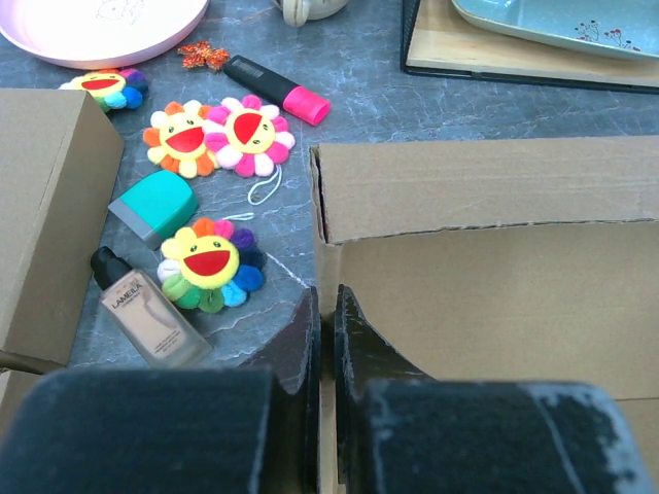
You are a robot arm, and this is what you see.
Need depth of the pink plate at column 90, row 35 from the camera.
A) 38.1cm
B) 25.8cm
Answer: A
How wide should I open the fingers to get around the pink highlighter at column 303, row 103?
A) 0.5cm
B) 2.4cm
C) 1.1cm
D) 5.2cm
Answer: B
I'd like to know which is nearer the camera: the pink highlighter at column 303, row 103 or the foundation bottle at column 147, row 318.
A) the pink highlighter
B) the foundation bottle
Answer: B
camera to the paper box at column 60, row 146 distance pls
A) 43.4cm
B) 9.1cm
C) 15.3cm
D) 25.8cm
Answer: D
